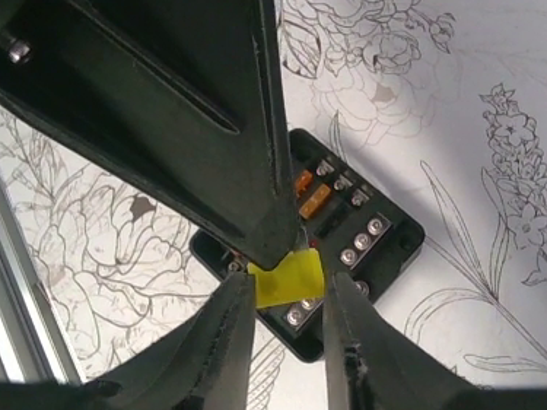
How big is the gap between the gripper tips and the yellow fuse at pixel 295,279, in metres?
About 0.006 m straight-line.
